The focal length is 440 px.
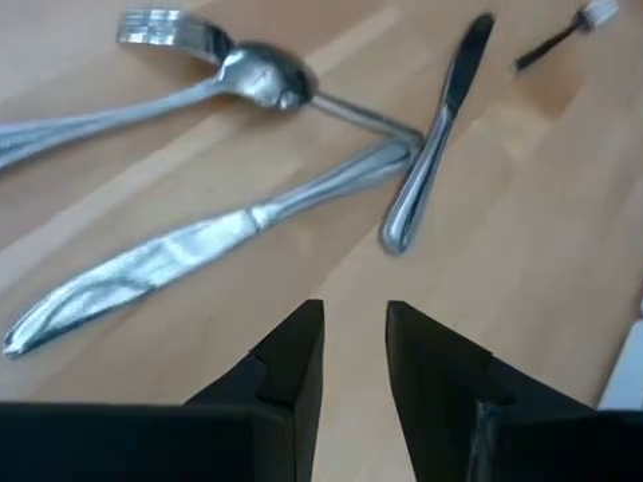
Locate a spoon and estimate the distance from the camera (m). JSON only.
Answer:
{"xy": [98, 119], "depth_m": 0.176}

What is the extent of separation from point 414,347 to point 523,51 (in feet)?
1.123

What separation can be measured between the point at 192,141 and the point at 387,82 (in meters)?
0.131

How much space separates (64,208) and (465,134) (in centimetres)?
23.8

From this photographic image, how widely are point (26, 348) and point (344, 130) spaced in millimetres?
180

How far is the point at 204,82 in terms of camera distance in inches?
7.97

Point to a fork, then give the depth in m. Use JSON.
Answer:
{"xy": [177, 28], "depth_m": 0.200}

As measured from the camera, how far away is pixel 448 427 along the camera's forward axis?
2.67 inches

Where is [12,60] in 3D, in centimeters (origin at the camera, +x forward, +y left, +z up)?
(16.6, 12.3, 7.2)

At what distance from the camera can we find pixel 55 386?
0.491 ft

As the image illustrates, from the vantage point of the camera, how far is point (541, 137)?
33.1cm

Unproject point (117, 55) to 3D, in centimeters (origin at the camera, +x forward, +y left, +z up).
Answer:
(18.7, 9.0, 8.2)

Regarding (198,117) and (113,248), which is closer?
(113,248)

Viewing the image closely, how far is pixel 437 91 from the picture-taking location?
0.936 feet

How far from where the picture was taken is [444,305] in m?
0.247

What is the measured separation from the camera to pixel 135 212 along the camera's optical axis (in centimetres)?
17.7

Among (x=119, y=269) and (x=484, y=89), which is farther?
(x=484, y=89)

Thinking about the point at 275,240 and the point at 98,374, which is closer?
the point at 98,374

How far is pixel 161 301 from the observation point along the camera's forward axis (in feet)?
0.570
